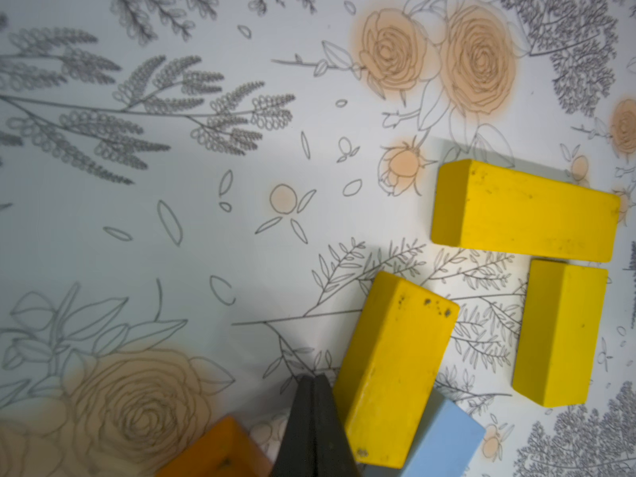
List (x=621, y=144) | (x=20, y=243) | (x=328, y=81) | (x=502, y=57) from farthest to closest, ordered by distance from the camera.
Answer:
1. (x=621, y=144)
2. (x=502, y=57)
3. (x=328, y=81)
4. (x=20, y=243)

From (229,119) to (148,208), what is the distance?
0.113ft

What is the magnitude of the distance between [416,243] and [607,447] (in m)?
0.188

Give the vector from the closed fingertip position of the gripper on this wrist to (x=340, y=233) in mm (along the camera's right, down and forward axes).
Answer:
(11, -52, 1)

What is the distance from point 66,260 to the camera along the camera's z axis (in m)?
0.070

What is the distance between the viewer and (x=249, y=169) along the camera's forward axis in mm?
84

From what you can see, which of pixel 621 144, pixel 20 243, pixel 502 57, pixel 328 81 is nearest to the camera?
pixel 20 243

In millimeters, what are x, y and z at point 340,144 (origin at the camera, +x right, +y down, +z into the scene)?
(8, -31, 94)

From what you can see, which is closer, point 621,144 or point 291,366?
point 291,366

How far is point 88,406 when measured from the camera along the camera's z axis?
74mm

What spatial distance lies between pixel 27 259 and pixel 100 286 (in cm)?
1.8

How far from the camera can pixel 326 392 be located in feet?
0.275

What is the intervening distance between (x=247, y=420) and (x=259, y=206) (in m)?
0.068

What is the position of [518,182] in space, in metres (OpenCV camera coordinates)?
(0.075, -0.020, 0.104)

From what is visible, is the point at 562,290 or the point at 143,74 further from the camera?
the point at 562,290

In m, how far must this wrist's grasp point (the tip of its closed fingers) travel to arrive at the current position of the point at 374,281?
0.043

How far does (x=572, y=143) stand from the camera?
135mm

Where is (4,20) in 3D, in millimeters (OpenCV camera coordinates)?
(-76, -49, 62)

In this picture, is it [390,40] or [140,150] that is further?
[390,40]

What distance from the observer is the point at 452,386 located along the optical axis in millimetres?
120

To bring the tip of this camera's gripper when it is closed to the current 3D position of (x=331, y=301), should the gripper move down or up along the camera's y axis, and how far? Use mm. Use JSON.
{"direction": "up", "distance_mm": 28}

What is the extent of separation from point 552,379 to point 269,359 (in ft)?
0.405

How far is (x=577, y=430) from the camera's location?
0.511ft

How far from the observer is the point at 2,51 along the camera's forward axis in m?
0.062

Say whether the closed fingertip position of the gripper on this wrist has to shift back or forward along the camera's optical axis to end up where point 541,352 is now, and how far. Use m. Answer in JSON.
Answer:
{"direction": "forward", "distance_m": 0.028}

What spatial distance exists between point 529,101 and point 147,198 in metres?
0.158

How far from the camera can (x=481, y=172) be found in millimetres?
97
